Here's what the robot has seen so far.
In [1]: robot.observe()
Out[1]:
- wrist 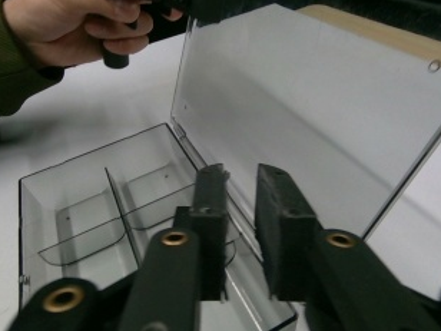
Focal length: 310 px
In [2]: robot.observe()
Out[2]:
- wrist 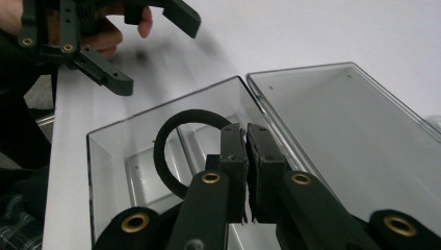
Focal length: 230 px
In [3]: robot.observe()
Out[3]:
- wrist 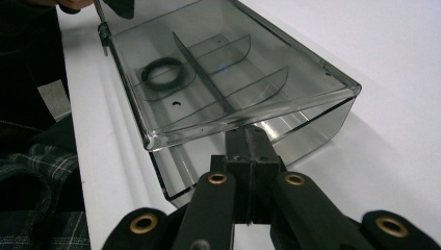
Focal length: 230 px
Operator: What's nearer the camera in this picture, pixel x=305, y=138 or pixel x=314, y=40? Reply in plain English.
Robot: Pixel x=305, y=138 sits closer.
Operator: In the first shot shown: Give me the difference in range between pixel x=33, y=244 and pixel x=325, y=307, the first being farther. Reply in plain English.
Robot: Around 0.137 m, I think.
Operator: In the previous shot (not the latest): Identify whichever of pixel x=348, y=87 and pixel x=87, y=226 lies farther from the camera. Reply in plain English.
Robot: Pixel x=348, y=87 is deeper.
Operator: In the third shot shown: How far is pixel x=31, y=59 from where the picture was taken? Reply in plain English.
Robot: About 0.309 m.
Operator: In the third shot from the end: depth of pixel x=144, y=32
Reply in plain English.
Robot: Roughly 0.262 m.
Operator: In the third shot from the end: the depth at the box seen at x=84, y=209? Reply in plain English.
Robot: Around 0.261 m.
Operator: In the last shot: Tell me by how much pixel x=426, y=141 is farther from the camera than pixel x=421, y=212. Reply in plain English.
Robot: By about 0.024 m.
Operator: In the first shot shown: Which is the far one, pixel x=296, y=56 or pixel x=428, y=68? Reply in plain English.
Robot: Pixel x=296, y=56 is more distant.
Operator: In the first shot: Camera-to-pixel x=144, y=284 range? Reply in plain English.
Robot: Its depth is about 0.056 m.
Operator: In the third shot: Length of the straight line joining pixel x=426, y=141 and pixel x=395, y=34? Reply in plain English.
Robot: Somewhere around 0.127 m.
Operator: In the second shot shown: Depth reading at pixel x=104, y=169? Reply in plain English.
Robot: Maybe 0.164 m.
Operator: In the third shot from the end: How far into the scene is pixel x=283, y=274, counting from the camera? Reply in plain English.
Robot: It's about 0.074 m away.
